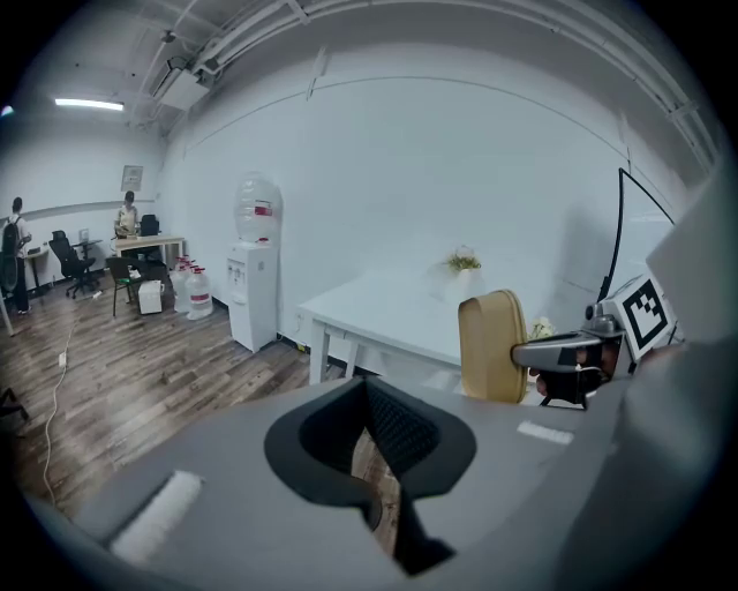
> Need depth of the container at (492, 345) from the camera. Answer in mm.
185 millimeters
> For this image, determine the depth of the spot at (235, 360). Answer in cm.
110.6 centimeters
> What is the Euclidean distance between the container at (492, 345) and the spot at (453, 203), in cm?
89.7 centimeters
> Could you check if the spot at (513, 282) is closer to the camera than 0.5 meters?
nope
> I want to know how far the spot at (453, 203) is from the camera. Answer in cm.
82.4 centimeters
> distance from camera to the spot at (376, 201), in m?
0.951 meters
